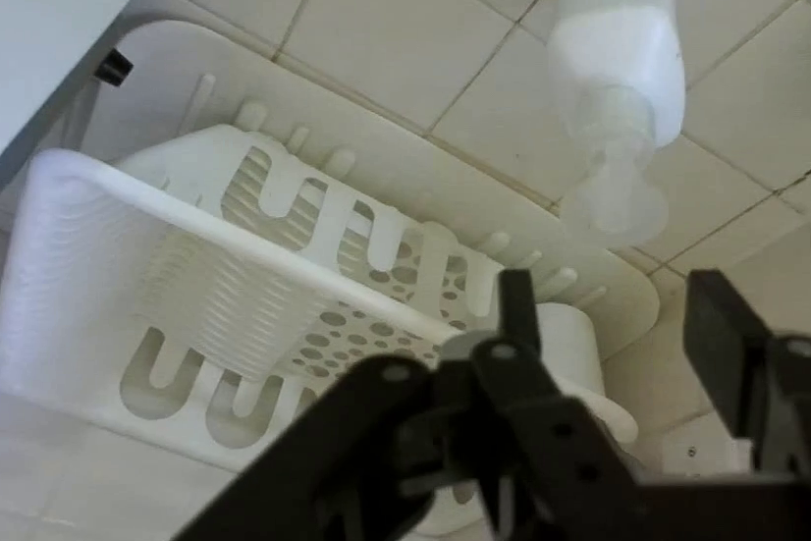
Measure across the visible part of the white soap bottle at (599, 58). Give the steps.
Real span ≈ 5.0 cm
Edges: (549, 62), (680, 53)
Span in pixels = √((680 − 549)² + (62 − 53)²) = 131 px
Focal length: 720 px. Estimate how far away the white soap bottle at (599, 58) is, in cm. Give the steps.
Distance = focal length × real span / span in pixels = 720 × 5.0 / 131 = 27.5 cm
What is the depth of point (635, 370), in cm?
60.7
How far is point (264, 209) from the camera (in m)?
0.45
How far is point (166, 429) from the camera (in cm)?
64.1
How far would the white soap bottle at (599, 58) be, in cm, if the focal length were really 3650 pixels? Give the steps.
Distance = focal length × real span / span in pixels = 3650 × 5.0 / 131 = 139.3 cm
